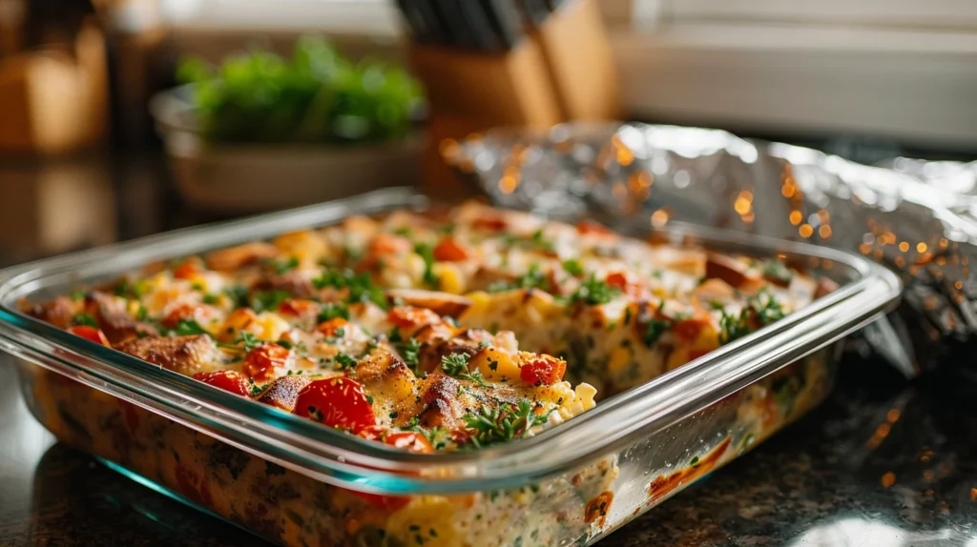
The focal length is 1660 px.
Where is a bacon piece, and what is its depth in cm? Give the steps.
Location: (173, 352)
Edge pixels: (114, 346), (214, 354)
Size in pixels = √((214 - 114)² + (354 - 346)²) = 100 px
True size ≈ 4.1 cm
Depth = focal length × true size / size in pixels = 1660 × 4.1 / 100 = 68.1 cm
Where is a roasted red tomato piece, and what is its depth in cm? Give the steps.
Location: (336, 404)
Edge pixels: (299, 395), (375, 416)
Size in pixels = √((375 - 299)² + (416 - 395)²) = 79 px
True size ≈ 3.0 cm
Depth = focal length × true size / size in pixels = 1660 × 3.0 / 79 = 63.0 cm
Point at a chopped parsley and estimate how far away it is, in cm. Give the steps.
Location: (502, 423)
Edge pixels: (469, 429), (551, 411)
Size in pixels = √((551 - 469)² + (429 - 411)²) = 84 px
True size ≈ 3.1 cm
Depth = focal length × true size / size in pixels = 1660 × 3.1 / 84 = 61.3 cm
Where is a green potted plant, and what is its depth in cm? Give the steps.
Location: (289, 127)
Edge pixels: (160, 132), (418, 119)
Size in pixels = √((418 - 160)² + (132 - 119)²) = 258 px
True size ≈ 17.8 cm
Depth = focal length × true size / size in pixels = 1660 × 17.8 / 258 = 114.5 cm
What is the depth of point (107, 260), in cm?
81.4
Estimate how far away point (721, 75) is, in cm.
110.2
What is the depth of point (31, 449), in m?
0.725
